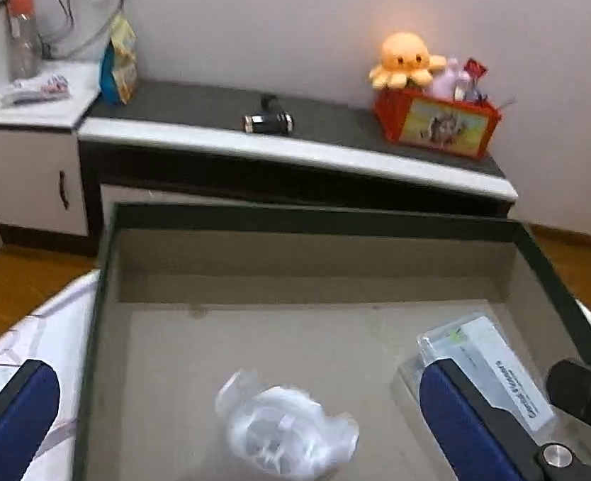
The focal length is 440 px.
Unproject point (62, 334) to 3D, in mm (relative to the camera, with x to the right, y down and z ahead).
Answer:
(-128, 53, 214)

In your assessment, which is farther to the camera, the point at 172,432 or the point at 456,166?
the point at 456,166

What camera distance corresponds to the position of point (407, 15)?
3.748ft

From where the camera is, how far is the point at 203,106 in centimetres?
111.7

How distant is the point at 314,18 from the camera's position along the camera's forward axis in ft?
3.725

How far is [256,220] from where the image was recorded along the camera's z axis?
0.244 metres

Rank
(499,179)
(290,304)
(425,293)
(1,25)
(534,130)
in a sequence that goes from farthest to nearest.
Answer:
(534,130) > (499,179) > (1,25) > (425,293) > (290,304)

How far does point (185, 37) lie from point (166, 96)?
0.638 feet

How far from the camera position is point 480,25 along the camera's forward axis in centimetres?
116.0

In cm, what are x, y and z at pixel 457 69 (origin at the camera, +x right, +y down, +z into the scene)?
(46.9, -47.4, 110.9)

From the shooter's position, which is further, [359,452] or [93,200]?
[93,200]

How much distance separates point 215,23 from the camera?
3.690 ft

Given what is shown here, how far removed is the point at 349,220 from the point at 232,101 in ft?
3.310

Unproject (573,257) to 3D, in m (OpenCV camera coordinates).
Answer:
(1.295, 0.080, 1.723)

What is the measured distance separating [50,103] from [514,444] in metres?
1.153

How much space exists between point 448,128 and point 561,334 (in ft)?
3.332

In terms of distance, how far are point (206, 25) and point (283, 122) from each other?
1.290 ft

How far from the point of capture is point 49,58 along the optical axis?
3.637 ft

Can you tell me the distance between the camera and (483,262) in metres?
0.300

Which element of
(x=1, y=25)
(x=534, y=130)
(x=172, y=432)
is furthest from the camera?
(x=534, y=130)

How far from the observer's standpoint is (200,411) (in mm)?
199

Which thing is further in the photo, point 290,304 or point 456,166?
point 456,166

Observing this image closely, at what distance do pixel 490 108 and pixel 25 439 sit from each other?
1313mm
